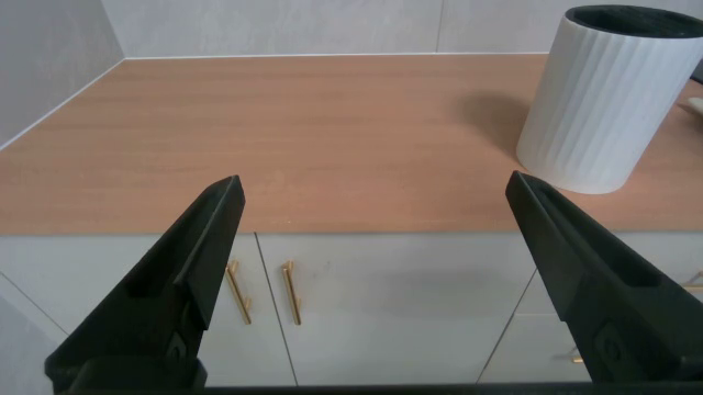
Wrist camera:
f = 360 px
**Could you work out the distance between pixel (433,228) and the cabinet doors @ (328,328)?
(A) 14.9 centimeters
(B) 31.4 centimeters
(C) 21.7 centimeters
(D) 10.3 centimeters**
(B)

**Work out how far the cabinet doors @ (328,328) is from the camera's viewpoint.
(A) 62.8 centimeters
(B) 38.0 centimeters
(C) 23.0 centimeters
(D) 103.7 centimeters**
(A)

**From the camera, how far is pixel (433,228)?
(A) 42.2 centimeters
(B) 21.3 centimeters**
(A)

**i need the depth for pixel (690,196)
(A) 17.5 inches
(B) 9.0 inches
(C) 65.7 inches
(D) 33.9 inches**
(A)

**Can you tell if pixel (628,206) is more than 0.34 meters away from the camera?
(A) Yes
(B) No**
(A)

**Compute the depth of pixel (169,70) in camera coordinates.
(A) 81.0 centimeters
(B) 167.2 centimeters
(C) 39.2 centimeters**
(A)

